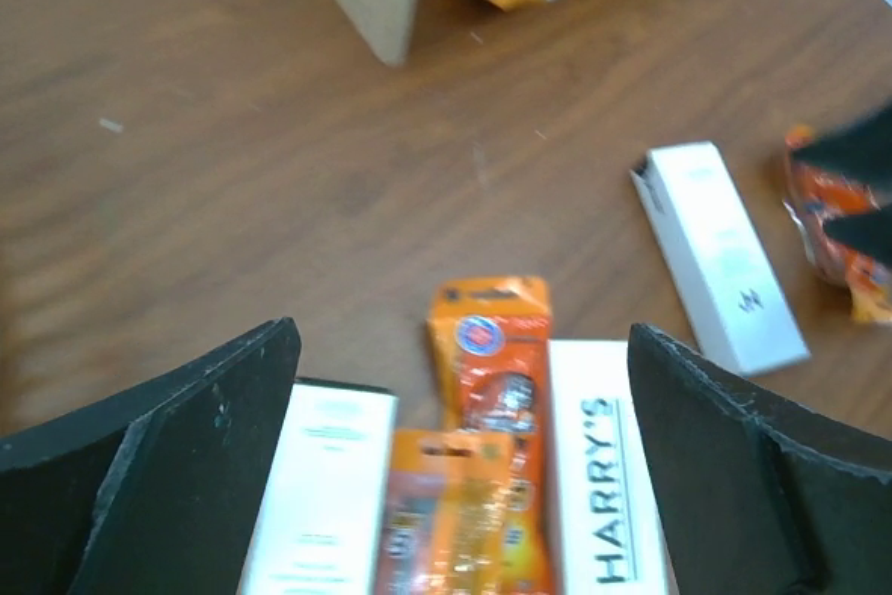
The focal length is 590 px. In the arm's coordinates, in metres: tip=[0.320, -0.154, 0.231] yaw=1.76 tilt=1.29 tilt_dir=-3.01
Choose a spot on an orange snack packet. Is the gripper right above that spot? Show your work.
Orange snack packet: pixel (820, 195)
Going straight down, the gripper lands at: (398, 431)
Gap right in the image: about 0.322 m
Gap up in the image: about 0.188 m
Image right, in the arm's axes = (cos(yaw), sin(yaw)) = (cos(1.76), sin(1.76)) = (-0.188, 0.982)
Image up, in the arm's axes = (-sin(yaw), cos(yaw)) = (-0.982, -0.188)
Move = gap right * image right + gap up * image up = 0.322 * (-0.188, 0.982) + 0.188 * (-0.982, -0.188) = (-0.245, 0.281) m
Target = tip + move = (0.320, -0.154) + (-0.245, 0.281) = (0.075, 0.127) m
Length of the move = sqrt((-0.245)^2 + 0.281^2) = 0.373 m
Lined up (within 0.02 m)? 0.373 >= 0.02, so no
